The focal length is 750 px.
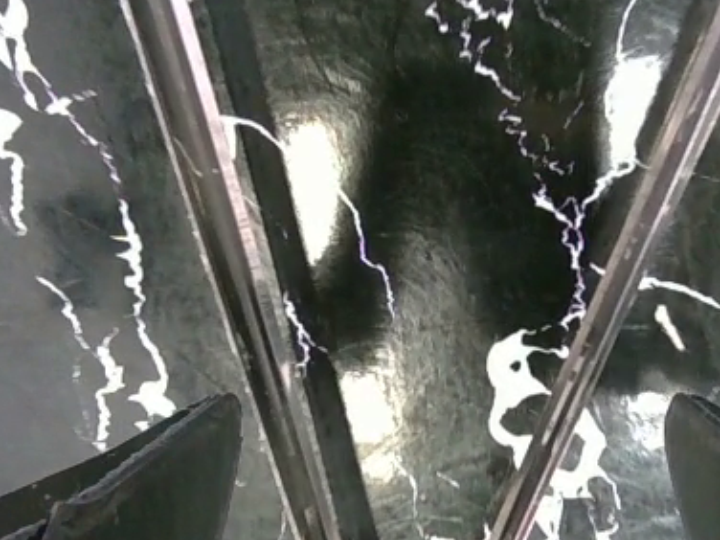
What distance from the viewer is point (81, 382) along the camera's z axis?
0.626 feet

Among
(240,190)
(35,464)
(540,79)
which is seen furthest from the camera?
(35,464)

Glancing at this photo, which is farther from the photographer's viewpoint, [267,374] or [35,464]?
[35,464]

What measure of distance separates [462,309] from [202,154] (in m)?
0.065

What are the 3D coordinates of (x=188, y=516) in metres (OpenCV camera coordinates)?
(-0.028, 0.040, 0.124)

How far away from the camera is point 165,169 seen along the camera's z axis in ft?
0.560

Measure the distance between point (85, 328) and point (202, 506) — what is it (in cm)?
7.3

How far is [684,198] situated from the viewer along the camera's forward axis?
147 millimetres

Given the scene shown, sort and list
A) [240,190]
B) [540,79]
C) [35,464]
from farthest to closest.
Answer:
[35,464] → [240,190] → [540,79]

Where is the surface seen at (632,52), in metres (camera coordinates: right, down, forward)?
(0.053, -0.042, 0.142)

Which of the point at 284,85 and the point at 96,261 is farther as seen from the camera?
the point at 96,261

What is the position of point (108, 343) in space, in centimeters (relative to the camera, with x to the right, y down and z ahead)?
(-5.9, 1.8, 18.6)

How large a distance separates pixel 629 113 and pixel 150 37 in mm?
99

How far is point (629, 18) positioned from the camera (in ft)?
0.462

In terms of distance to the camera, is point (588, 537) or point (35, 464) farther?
point (35, 464)

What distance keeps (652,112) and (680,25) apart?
17 millimetres

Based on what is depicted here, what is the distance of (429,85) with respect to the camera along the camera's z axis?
153 mm

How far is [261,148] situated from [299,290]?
0.104 ft

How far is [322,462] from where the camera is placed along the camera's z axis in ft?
0.599

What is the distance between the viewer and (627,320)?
15.6 centimetres

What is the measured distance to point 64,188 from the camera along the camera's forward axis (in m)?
0.177

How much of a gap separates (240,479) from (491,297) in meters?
0.079

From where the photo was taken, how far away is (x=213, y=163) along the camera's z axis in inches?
6.60
